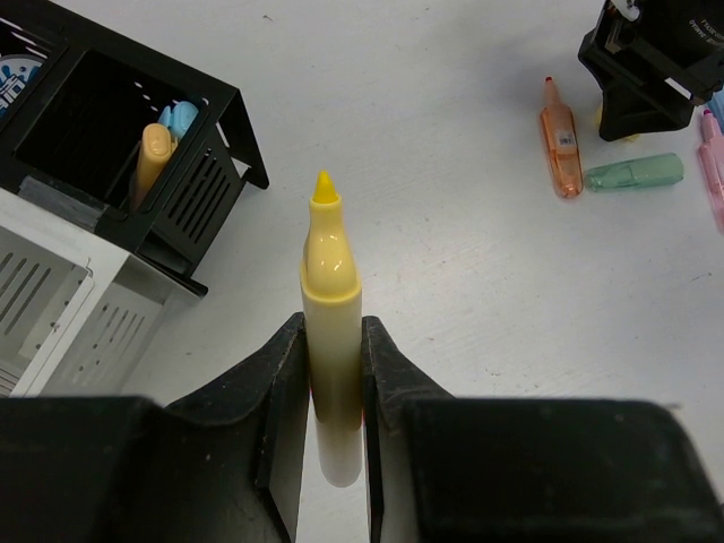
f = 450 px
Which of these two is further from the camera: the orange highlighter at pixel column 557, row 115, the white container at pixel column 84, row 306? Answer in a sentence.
It's the orange highlighter.

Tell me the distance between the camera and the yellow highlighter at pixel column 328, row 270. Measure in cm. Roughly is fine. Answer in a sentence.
Its depth is about 10 centimeters.

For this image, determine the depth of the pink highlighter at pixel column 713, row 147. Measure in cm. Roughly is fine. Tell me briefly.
Roughly 39 centimeters from the viewpoint.

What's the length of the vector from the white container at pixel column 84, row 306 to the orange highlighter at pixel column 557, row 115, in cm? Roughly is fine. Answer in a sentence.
I'd say 39 centimeters.

